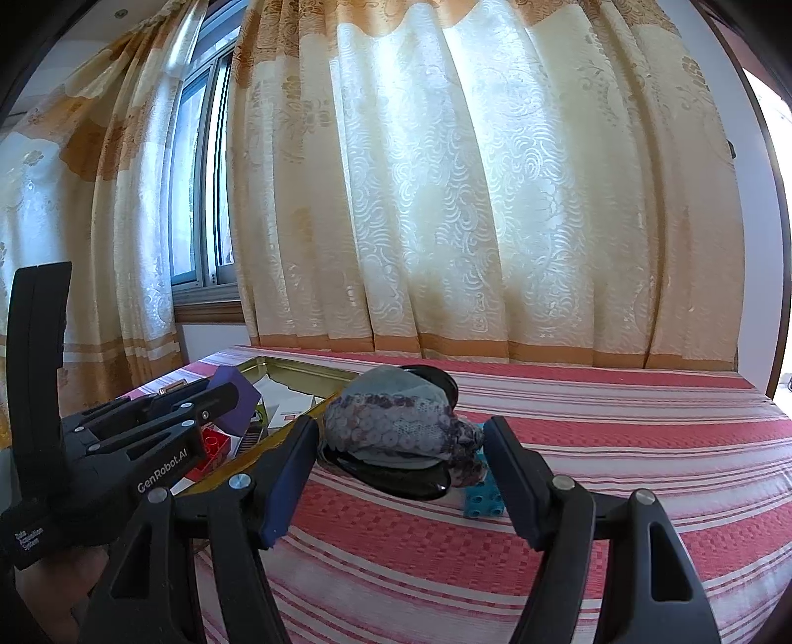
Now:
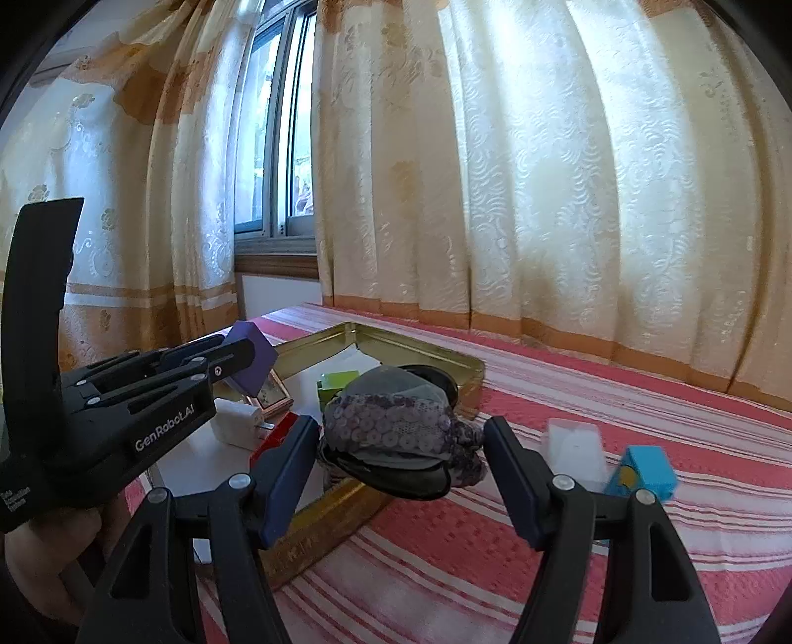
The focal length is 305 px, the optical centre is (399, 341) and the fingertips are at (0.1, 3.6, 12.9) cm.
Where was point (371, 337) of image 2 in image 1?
[279, 367]
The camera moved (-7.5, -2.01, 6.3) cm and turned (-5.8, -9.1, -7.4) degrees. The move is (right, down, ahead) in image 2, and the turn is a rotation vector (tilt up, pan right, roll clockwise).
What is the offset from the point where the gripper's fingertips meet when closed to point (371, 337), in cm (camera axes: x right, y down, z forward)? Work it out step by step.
Same point in image 1: (279, 367)
Lens distortion: too large to triangulate
Depth by eye ≈ 38.2 cm
Right of the camera = (x - centre x) × depth / focal length = (371 - 399) × 38.2 / 305 = -3.5 cm
Down from the camera = (y - centre y) × depth / focal length = (337 - 341) × 38.2 / 305 = -0.5 cm
Offset = (right, down, depth) - fingertips = (-3.5, -0.5, 38.2) - (0.1, 3.6, 12.9) = (-3.6, -4.1, 25.3) cm
If I closed now, would that point be between the fingertips? no
